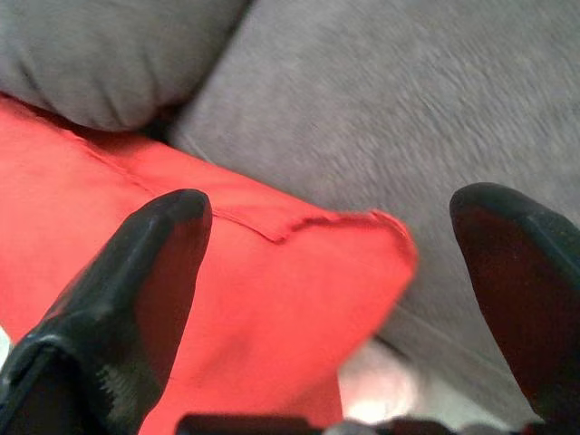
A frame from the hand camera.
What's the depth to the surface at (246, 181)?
about 202 millimetres

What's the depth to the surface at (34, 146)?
about 232 millimetres

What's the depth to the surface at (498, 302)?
about 82 millimetres

